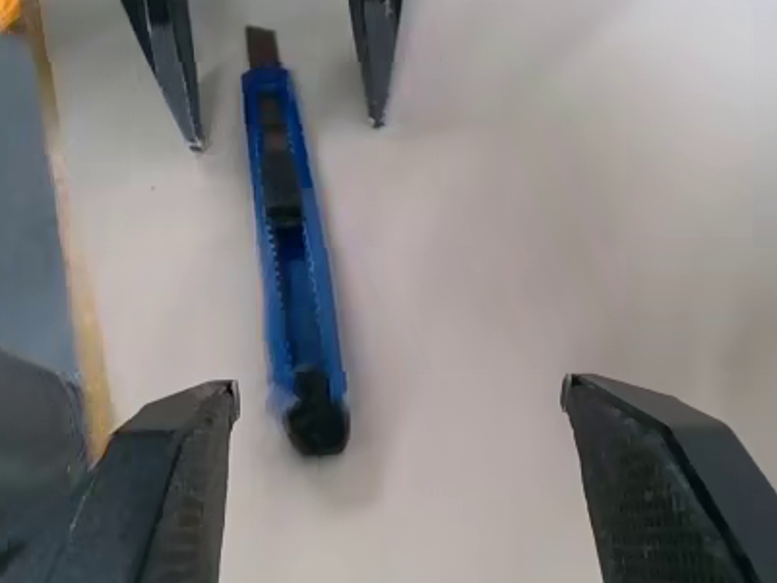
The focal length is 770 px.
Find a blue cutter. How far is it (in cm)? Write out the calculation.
Position in the image: (299, 312)
Edges: (258, 244), (324, 237)
Size in the image = √((324 − 258)² + (244 − 237)²) = 66 px
Real size ≈ 1.6 cm
Depth = focal length × real size ÷ size in the image = 770 × 1.6 ÷ 66 = 18.7 cm
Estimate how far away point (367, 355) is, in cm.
17.3
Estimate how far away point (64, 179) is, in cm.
21.6
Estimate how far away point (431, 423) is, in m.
0.162
